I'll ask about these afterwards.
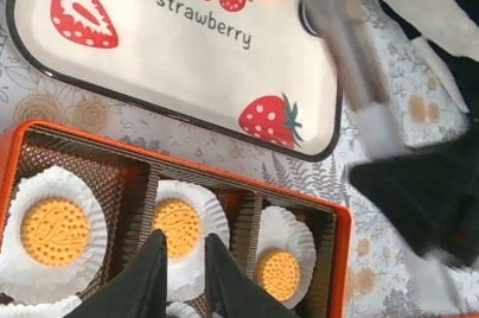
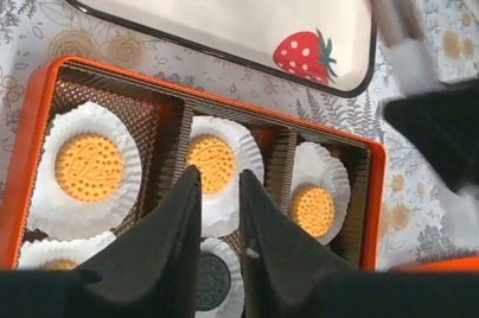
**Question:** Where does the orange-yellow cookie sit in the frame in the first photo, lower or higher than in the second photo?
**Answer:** lower

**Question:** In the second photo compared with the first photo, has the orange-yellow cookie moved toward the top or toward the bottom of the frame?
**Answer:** toward the top

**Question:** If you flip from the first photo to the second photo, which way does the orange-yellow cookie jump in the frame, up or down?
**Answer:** up

